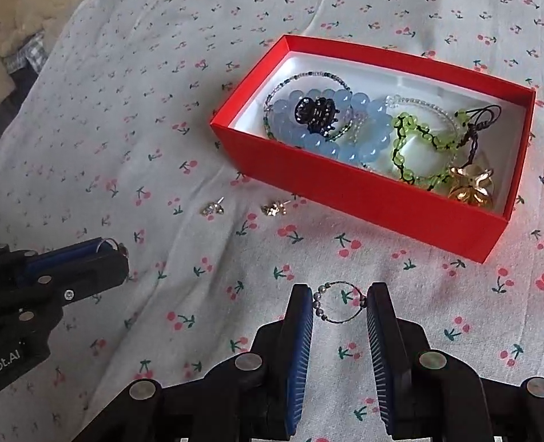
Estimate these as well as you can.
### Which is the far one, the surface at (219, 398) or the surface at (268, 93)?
surface at (268, 93)

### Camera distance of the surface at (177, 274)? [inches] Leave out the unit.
9

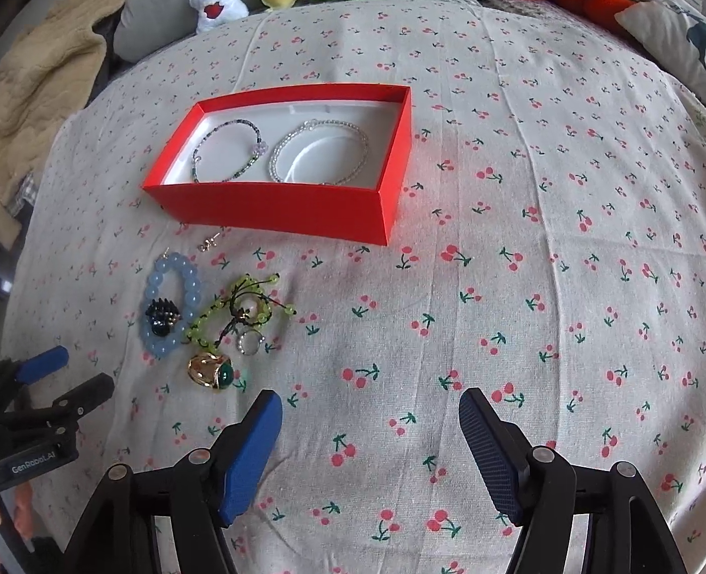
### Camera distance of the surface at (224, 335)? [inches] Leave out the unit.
7

